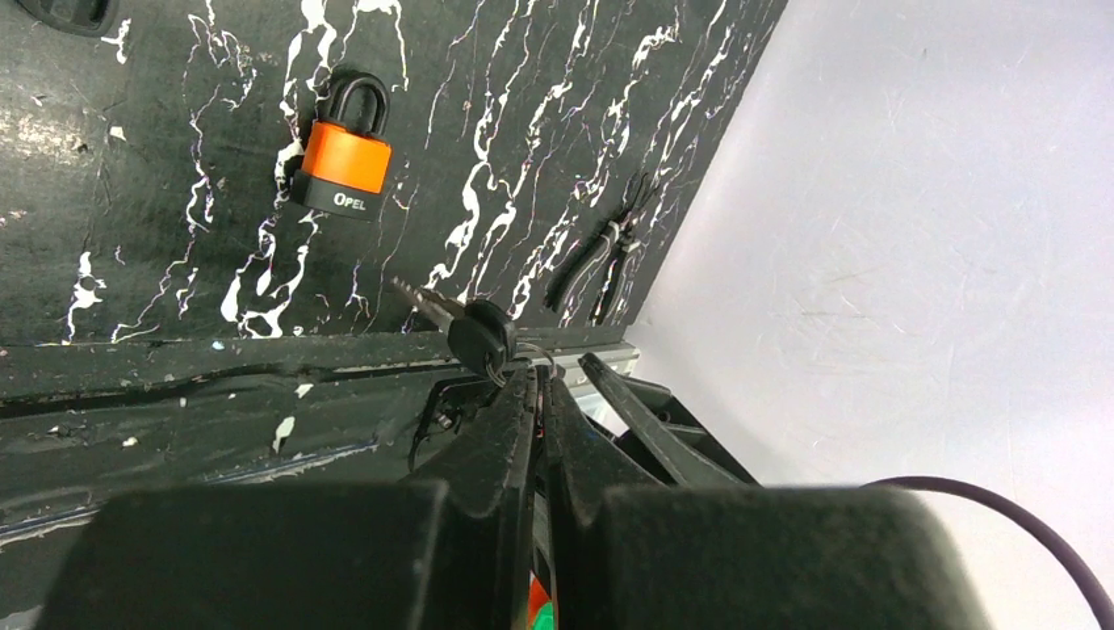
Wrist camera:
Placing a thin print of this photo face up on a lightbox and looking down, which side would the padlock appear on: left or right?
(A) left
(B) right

(A)

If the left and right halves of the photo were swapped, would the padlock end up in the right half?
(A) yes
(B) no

(A)

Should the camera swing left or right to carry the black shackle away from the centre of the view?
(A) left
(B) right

(B)

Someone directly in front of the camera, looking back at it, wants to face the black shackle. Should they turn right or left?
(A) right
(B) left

(A)

